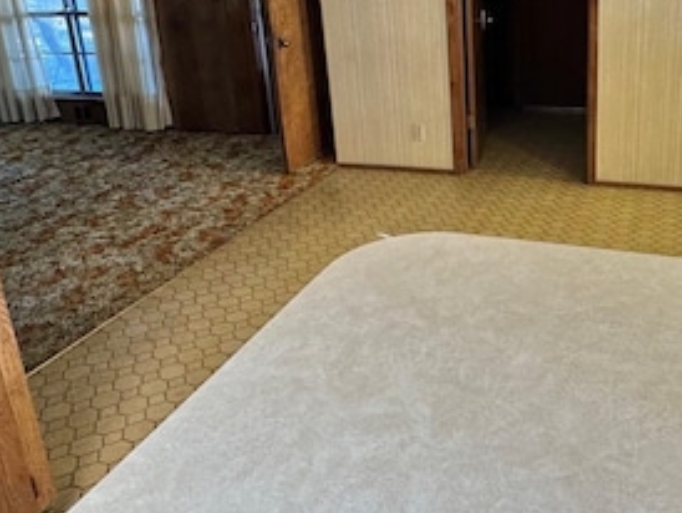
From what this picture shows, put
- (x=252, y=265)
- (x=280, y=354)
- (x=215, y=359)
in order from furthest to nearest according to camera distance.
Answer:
(x=252, y=265) > (x=215, y=359) > (x=280, y=354)

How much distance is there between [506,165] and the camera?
427cm

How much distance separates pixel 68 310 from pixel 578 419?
8.96ft

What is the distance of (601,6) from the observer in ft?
10.7

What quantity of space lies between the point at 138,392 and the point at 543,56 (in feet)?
14.0

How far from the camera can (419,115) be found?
413 centimetres

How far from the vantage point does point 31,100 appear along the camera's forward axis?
6.28m

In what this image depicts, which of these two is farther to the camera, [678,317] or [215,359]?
[215,359]

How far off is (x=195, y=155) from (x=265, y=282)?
223 centimetres

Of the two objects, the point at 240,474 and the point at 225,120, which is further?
the point at 225,120

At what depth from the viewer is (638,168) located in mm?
3599

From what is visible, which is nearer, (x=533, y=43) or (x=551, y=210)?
(x=551, y=210)

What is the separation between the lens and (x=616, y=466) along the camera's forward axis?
0.78 metres

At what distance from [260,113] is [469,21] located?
210 cm

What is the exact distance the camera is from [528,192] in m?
3.80

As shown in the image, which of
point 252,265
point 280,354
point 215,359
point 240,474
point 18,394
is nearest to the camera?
point 240,474

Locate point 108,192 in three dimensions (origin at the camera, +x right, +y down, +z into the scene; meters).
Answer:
(-1.38, -0.45, 4.51)

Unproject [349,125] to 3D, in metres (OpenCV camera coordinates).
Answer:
(0.07, -0.88, 4.41)

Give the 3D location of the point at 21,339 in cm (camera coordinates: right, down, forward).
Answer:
(-119, 27, 303)

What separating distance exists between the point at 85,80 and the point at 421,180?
3.48 metres

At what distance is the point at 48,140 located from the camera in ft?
18.9

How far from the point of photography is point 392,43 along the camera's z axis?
13.1ft

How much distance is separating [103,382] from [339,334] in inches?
70.4
